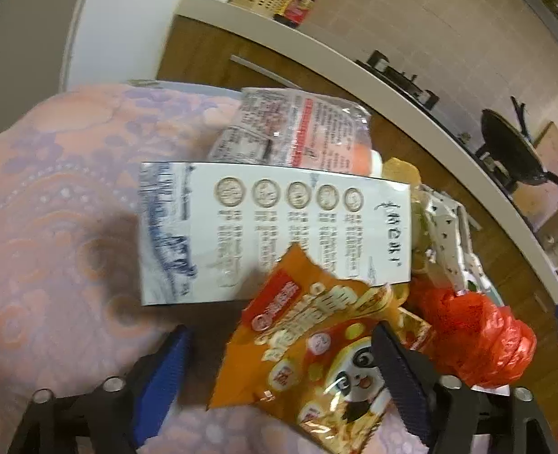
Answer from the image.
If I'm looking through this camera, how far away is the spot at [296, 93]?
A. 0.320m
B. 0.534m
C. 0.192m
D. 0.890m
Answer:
C
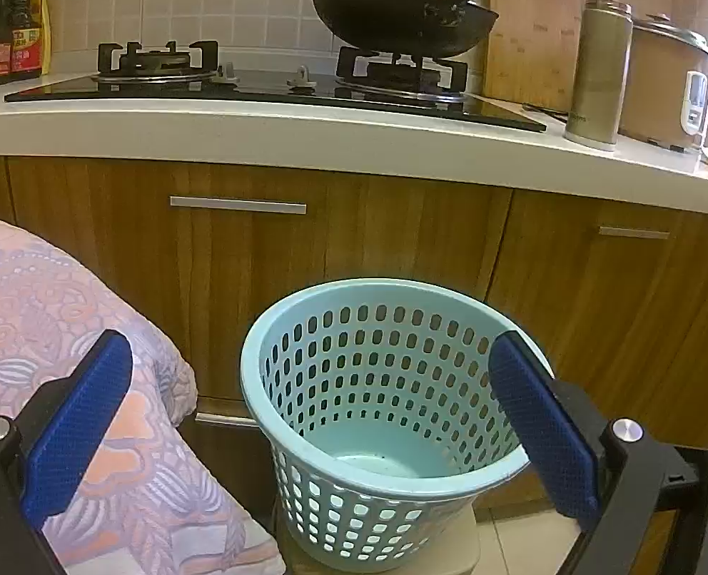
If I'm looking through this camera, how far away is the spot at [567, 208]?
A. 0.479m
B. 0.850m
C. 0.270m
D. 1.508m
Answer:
A
